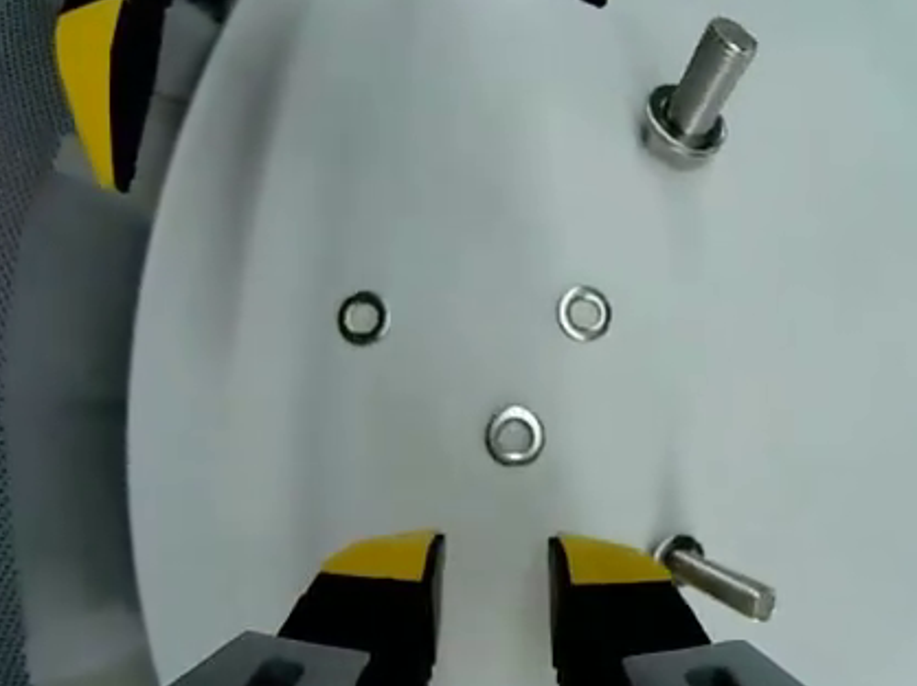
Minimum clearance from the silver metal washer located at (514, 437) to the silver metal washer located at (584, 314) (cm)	3.0 cm
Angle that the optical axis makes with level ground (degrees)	77 degrees
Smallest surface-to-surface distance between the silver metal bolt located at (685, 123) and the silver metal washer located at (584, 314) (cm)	6.4 cm
